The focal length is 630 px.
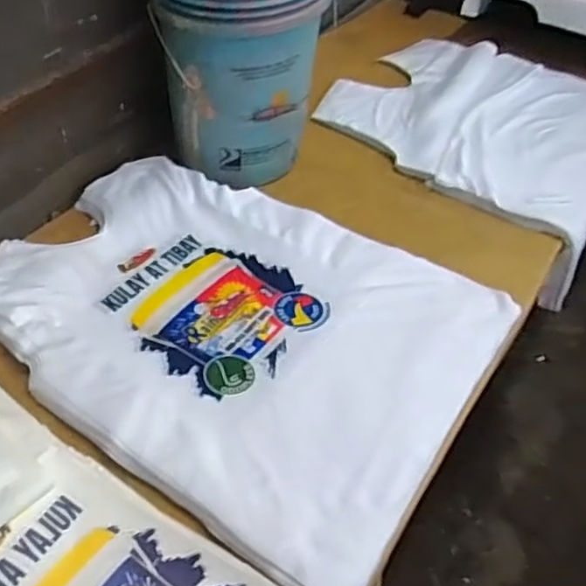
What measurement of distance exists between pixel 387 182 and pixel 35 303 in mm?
739

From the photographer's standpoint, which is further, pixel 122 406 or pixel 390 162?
pixel 390 162

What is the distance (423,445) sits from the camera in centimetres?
83.6

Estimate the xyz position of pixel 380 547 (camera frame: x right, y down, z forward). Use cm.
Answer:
(9.4, 29.4, 73.7)

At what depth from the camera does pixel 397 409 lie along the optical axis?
0.89 metres

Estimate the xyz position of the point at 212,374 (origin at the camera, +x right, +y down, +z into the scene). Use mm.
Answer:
(-120, 119, 887)

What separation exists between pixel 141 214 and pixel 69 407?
1.355 feet

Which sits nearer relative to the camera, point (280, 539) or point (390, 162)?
point (280, 539)

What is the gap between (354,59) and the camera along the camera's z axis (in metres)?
1.68

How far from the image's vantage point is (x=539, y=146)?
1385mm

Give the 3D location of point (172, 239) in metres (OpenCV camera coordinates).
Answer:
(-0.215, -0.092, 1.077)

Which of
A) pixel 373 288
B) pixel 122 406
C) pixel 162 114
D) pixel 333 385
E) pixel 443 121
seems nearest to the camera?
pixel 122 406

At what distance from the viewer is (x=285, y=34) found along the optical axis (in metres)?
1.04

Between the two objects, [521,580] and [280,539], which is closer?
[280,539]

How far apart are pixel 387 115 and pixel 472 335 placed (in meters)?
0.62

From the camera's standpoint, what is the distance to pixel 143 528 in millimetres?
723

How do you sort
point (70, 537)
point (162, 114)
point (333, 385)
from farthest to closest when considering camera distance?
point (162, 114), point (333, 385), point (70, 537)

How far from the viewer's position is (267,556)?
716 millimetres

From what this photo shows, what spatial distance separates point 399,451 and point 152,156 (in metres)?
0.76

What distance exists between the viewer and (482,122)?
143.7 cm

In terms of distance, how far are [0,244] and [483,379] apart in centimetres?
79.4

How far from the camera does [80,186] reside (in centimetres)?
117.2

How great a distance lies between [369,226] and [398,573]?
849 millimetres
